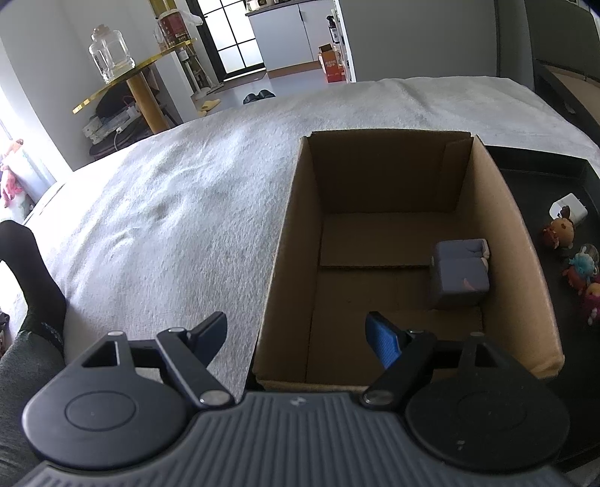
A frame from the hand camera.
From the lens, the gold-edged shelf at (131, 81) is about 70 centimetres away.
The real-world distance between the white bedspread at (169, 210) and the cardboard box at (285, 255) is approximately 30 centimetres.
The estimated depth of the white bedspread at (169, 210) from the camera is 37 centimetres.
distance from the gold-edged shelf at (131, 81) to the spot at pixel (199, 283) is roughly 88 centimetres
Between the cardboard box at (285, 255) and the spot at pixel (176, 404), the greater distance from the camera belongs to the cardboard box at (285, 255).
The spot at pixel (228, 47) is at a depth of 219 centimetres.
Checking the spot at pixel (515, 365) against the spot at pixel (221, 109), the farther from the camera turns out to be the spot at pixel (221, 109).
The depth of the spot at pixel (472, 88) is 41 centimetres.
